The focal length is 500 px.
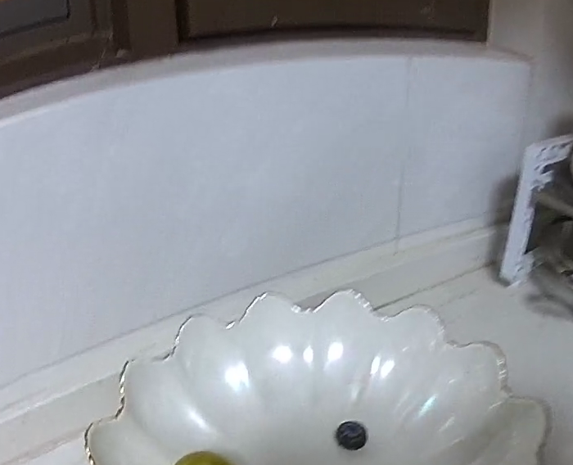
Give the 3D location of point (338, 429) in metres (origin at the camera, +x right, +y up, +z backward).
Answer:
(0.036, -0.135, -0.326)

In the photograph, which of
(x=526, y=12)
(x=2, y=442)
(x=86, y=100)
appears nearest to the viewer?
(x=86, y=100)

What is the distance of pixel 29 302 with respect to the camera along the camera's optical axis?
1.056 ft

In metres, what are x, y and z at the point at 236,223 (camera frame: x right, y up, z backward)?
(-0.039, 0.007, -0.392)

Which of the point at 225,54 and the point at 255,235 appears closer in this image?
the point at 225,54

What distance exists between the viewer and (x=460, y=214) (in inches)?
20.86

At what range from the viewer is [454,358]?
0.339 m

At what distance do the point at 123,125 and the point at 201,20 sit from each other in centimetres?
12.3

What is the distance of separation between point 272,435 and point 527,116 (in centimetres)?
44.2

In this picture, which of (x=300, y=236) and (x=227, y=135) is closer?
(x=227, y=135)

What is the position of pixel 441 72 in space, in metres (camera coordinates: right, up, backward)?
(0.136, 0.155, -0.437)

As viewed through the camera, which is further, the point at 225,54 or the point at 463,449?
the point at 225,54

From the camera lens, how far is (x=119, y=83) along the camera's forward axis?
315mm

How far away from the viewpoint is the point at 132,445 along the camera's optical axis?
290 millimetres

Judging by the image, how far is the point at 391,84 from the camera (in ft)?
1.363

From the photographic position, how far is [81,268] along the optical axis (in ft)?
1.101

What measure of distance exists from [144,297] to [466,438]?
257mm

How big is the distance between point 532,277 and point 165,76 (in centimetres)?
45.6

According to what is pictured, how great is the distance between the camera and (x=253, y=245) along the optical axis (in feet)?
1.340

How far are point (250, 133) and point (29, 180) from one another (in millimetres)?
158

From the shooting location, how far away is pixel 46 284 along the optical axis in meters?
0.325

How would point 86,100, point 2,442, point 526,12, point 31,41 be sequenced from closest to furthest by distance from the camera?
point 86,100 < point 2,442 < point 31,41 < point 526,12

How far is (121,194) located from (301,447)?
0.217 metres
